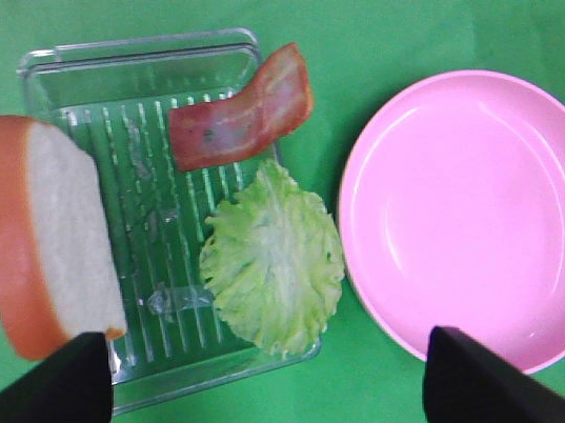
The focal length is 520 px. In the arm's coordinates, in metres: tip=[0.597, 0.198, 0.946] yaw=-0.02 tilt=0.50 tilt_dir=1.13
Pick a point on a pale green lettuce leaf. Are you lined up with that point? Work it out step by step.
Pale green lettuce leaf: pixel (271, 257)
Spot straight below the gripper: (184, 309)
Offset right in the picture ≈ 0.051 m
Offset up in the picture ≈ 0.033 m
Picture right, in the arm's axes = (cos(yaw), sin(yaw)) = (cos(-0.02), sin(-0.02)) = (1.000, -0.020)
Picture up, in the arm's axes = (-sin(yaw), cos(yaw)) = (0.020, 1.000)
Move = offset right * picture right + offset up * picture up = 0.051 * (1.000, -0.020) + 0.033 * (0.020, 1.000) = (0.052, 0.032) m
Target = tip + move = (0.597, 0.198) + (0.052, 0.032) = (0.649, 0.230) m
Length of the move = sqrt(0.052^2 + 0.032^2) = 0.061 m
Lined up (within 0.02 m)? 0.061 >= 0.02, so no
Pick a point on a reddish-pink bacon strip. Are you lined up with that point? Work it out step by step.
Reddish-pink bacon strip: pixel (218, 132)
Spot straight below the gripper: (184, 309)
Offset right in the picture ≈ 0.019 m
Offset up in the picture ≈ 0.116 m
Picture right, in the arm's axes = (cos(yaw), sin(yaw)) = (cos(-0.02), sin(-0.02)) = (1.000, -0.020)
Picture up, in the arm's axes = (-sin(yaw), cos(yaw)) = (0.020, 1.000)
Move = offset right * picture right + offset up * picture up = 0.019 * (1.000, -0.020) + 0.116 * (0.020, 1.000) = (0.021, 0.116) m
Target = tip + move = (0.597, 0.198) + (0.021, 0.116) = (0.618, 0.314) m
Length of the move = sqrt(0.021^2 + 0.116^2) = 0.118 m
Lined up (within 0.02 m)? 0.118 >= 0.02, so no
